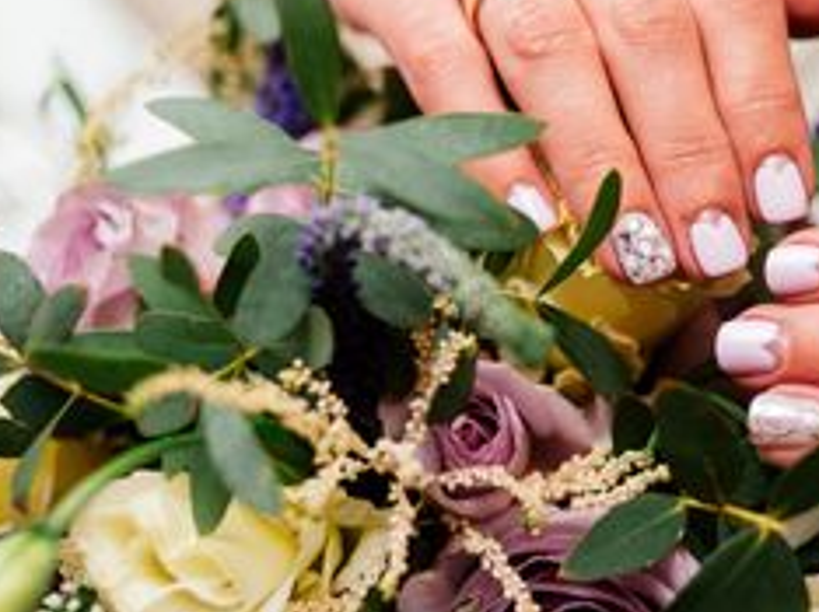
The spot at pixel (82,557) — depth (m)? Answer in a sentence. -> From the lens, the spot at pixel (82,557) is about 0.49 metres away.
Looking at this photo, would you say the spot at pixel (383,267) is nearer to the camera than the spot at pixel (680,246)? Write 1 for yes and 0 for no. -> 1
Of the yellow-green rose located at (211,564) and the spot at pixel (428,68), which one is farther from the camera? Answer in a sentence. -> Of the spot at pixel (428,68) and the yellow-green rose located at (211,564), the more remote from the camera is the spot at pixel (428,68).
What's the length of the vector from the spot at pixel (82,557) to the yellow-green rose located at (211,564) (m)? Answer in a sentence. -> The segment joining the spot at pixel (82,557) and the yellow-green rose located at (211,564) has a length of 0.03 metres.
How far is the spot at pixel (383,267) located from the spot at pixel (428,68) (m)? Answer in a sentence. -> The 3D distance between the spot at pixel (383,267) and the spot at pixel (428,68) comes to 0.13 metres.
